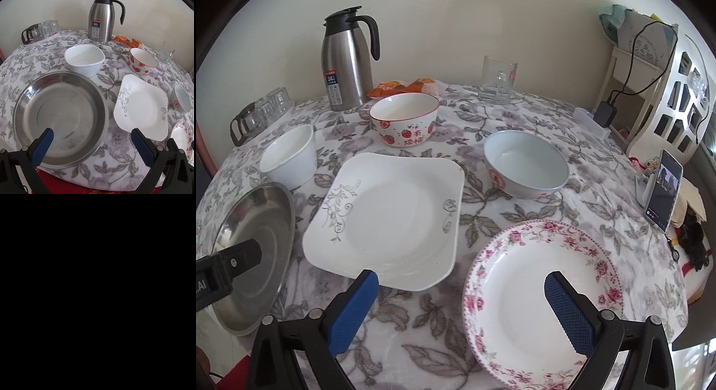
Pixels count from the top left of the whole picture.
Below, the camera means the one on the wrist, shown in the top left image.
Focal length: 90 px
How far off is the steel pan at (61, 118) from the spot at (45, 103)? About 2.5 in.
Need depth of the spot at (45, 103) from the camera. Looks like 8.6 in.
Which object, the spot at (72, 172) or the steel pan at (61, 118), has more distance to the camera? Farther: the steel pan at (61, 118)
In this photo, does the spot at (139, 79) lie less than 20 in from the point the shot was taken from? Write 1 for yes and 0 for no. 1
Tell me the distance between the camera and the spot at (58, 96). It's 9.1 in away.
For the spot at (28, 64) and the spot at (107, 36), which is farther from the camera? That would be the spot at (107, 36).
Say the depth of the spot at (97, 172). 5.8 in or so.
